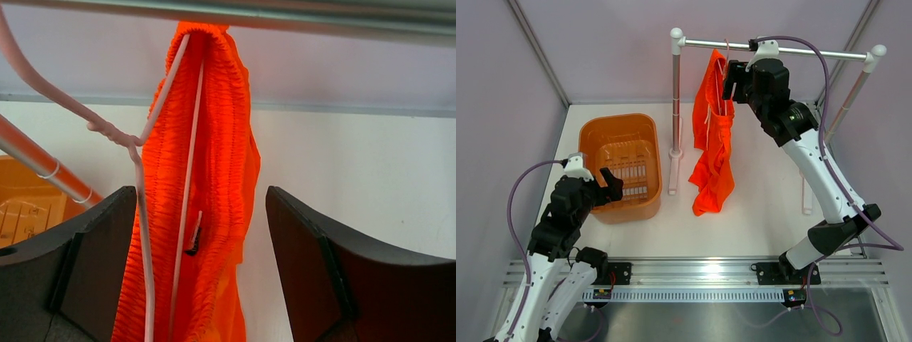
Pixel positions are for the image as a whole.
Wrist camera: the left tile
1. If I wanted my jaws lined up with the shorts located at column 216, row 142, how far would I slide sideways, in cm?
1.4 right
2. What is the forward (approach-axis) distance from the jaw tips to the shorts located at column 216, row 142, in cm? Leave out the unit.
11.3
